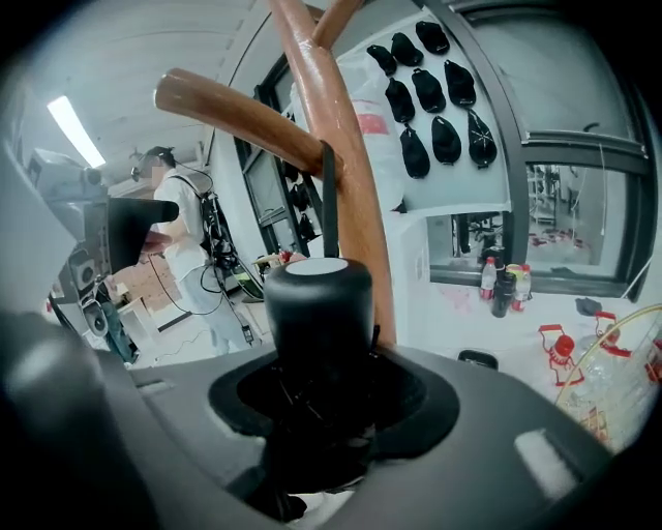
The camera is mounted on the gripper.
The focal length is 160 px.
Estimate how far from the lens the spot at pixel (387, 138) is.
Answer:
0.303 m.
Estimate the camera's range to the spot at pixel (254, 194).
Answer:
1.938 m.
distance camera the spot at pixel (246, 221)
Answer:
2.041 m.
